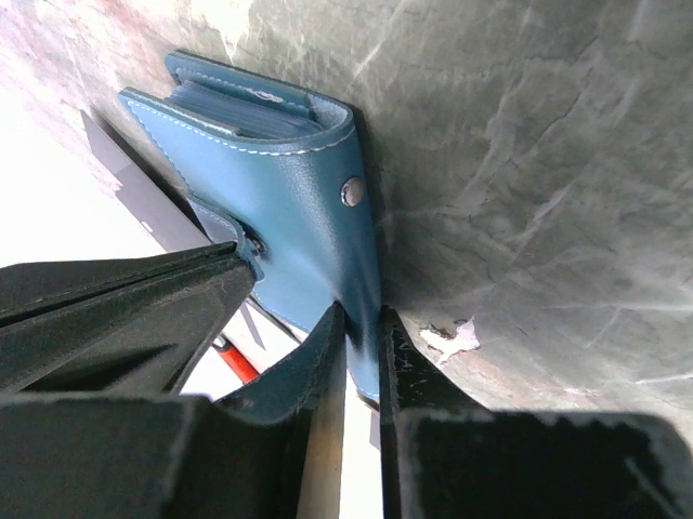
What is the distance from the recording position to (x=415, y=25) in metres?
0.075

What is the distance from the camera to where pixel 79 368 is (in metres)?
0.139

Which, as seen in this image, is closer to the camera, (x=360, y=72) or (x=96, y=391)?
(x=360, y=72)

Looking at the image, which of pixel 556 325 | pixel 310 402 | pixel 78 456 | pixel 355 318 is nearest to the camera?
pixel 78 456

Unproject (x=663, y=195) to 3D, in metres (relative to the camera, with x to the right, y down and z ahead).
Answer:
(0.046, -0.009, 0.064)

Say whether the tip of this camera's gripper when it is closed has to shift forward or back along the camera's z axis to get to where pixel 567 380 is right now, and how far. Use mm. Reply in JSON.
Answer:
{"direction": "back", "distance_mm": 36}

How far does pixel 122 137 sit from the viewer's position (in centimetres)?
23.7

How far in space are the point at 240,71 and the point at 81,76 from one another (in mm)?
137

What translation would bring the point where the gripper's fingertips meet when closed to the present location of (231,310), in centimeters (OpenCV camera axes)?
(-4.4, -0.2, 0.7)

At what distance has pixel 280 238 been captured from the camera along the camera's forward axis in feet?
0.423

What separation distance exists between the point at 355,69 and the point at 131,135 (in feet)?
0.555

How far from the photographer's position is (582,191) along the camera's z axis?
0.073m

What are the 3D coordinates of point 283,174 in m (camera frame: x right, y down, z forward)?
(-0.013, -0.018, 0.102)

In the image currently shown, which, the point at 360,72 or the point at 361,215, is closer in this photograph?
the point at 360,72

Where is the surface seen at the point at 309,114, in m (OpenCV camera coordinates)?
(-0.008, -0.033, 0.106)

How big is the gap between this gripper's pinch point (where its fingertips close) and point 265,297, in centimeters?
5.5

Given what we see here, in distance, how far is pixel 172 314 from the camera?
0.475 feet

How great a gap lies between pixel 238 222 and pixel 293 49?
0.058 meters

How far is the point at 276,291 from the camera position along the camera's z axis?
0.170 m

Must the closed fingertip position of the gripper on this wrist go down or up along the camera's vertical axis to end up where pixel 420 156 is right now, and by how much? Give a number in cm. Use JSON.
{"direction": "up", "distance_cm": 4.0}

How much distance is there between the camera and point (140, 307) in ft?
0.451

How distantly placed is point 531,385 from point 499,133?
8.1cm

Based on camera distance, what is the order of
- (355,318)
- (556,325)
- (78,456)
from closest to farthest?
(78,456)
(556,325)
(355,318)

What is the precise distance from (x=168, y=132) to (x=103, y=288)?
0.051 meters

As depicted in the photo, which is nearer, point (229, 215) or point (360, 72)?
point (360, 72)

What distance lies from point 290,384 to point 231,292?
72 millimetres

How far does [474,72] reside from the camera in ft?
0.239
